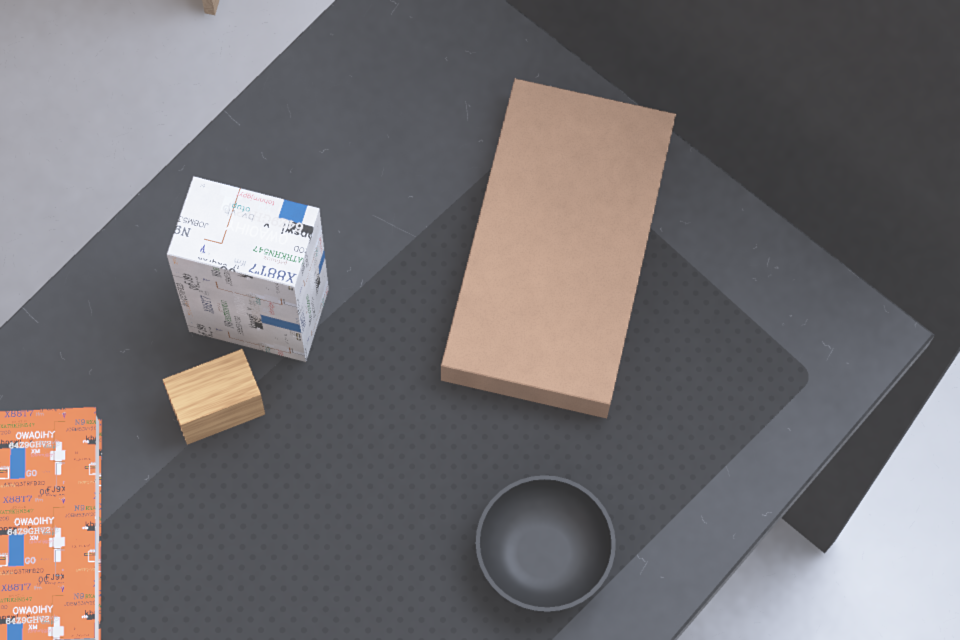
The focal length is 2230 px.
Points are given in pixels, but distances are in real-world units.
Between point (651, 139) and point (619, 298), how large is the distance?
0.452 ft

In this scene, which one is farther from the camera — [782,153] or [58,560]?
[782,153]

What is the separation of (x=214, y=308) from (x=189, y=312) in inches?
1.28

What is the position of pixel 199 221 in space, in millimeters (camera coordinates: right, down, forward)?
(-200, -70, 1593)

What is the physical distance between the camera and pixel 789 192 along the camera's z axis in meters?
1.977

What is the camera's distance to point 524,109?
1.768 meters

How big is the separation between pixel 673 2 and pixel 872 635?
1.025 metres

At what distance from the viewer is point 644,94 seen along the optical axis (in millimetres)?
2037

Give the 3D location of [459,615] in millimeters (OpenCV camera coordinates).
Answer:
(-15, 220, 1659)

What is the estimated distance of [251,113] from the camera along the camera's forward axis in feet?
5.909

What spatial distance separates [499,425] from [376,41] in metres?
0.344

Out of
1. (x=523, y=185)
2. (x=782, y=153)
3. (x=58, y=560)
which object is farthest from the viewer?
(x=782, y=153)

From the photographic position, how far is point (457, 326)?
170.2 cm

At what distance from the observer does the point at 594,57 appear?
6.736 feet

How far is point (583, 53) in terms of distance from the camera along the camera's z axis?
2063 mm

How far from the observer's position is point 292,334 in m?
1.674

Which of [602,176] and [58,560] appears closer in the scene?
[58,560]
